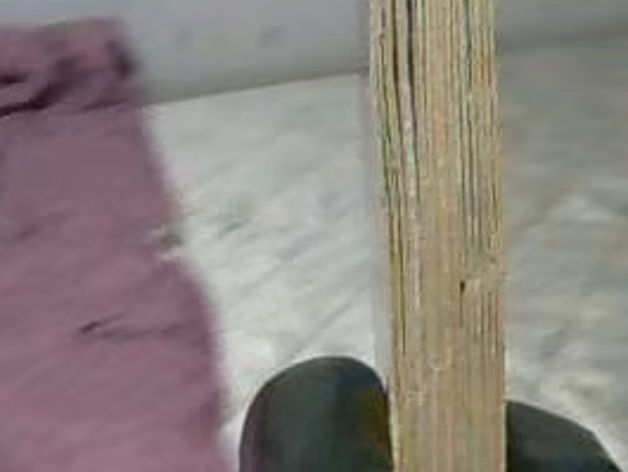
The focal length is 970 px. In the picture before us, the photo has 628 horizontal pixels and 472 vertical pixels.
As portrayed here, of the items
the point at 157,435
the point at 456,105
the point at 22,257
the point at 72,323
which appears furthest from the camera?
the point at 22,257

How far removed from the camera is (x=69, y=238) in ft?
3.10

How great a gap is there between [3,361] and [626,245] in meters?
0.57

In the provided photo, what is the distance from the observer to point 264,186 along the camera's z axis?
1.10m

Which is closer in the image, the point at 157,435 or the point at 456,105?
the point at 456,105

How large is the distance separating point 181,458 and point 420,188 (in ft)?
1.90

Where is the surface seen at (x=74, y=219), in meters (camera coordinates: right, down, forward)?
(-0.240, -0.015, 0.983)

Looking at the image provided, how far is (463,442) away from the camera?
69 millimetres

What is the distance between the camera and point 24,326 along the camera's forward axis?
807 millimetres

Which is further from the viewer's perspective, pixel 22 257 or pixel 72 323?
pixel 22 257

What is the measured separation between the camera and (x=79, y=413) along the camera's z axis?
2.243 feet

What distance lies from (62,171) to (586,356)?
62.8cm

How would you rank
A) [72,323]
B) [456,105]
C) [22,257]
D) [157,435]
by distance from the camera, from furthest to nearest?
1. [22,257]
2. [72,323]
3. [157,435]
4. [456,105]

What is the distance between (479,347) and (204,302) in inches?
31.05

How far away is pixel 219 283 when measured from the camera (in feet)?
2.97

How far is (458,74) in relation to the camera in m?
0.07

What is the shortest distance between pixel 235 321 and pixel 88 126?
472 millimetres

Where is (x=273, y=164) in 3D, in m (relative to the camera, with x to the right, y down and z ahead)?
(-0.047, -0.082, 1.157)

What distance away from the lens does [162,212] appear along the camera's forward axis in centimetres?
98.8

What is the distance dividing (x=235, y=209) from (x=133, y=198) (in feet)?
0.35

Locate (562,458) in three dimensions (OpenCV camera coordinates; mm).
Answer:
(20, 18, 73)

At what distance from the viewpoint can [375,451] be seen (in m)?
0.07
